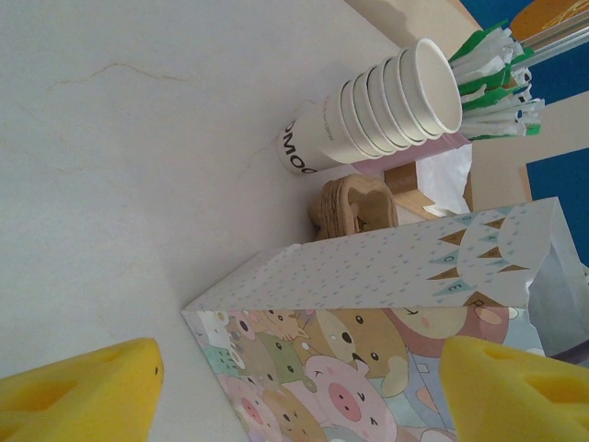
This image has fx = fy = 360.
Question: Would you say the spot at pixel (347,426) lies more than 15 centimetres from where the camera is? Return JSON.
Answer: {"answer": true}

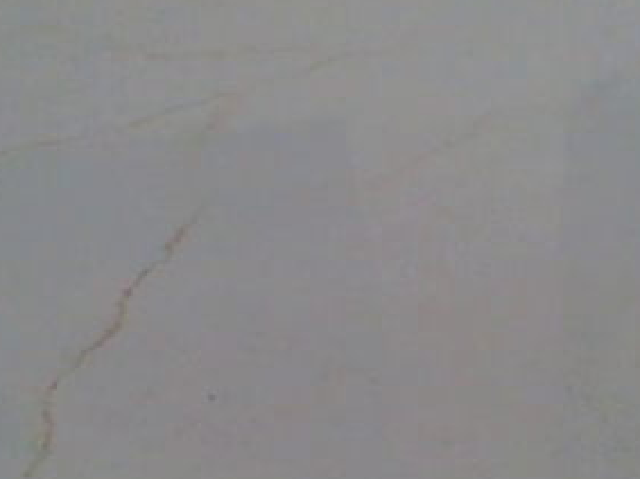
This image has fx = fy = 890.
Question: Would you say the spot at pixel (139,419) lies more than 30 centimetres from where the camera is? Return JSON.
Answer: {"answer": false}

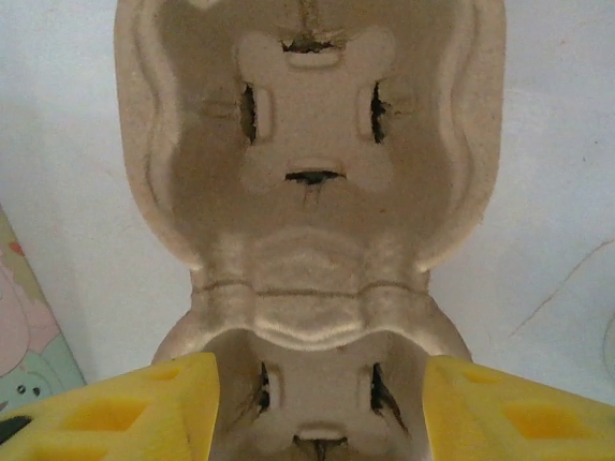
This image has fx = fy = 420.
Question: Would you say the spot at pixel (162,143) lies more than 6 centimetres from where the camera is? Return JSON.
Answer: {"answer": true}

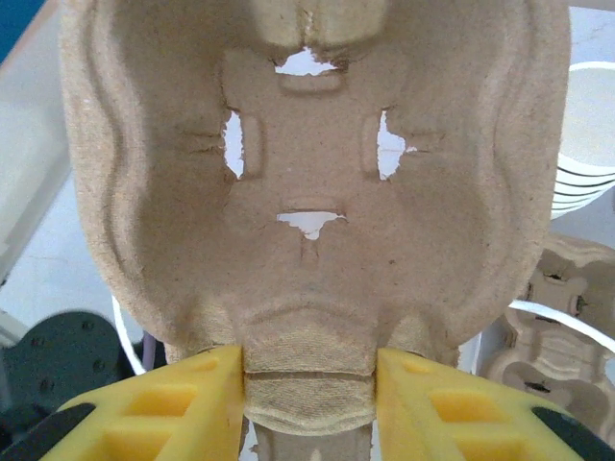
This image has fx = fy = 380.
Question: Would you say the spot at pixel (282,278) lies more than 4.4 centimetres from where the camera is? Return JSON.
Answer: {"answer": true}

